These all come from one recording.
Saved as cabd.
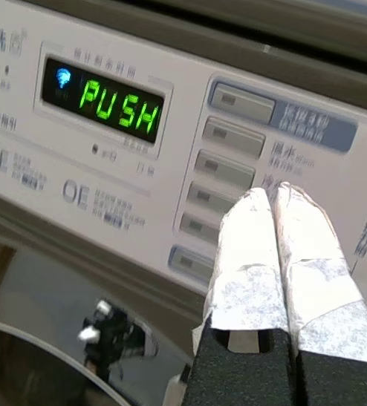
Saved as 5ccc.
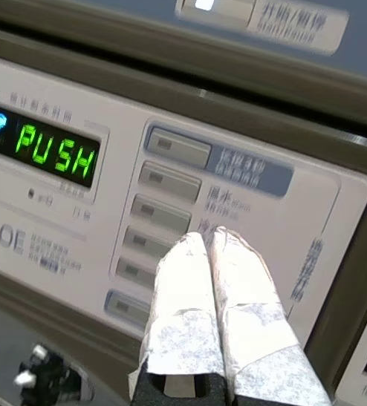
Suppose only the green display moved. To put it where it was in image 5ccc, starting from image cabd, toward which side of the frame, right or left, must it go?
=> left
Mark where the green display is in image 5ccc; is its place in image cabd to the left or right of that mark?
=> right
